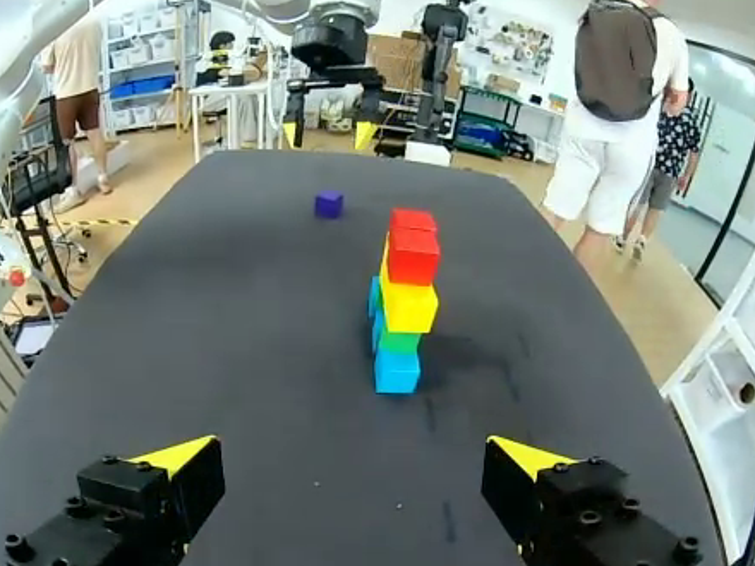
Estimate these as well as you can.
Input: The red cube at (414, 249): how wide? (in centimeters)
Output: 3.4 cm
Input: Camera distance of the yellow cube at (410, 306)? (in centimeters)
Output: 25.0 cm
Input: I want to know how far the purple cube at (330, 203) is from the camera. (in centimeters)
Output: 48.5 cm
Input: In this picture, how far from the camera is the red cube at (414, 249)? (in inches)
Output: 9.4 in
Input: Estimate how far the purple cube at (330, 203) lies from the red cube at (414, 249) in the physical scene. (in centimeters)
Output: 28.2 cm
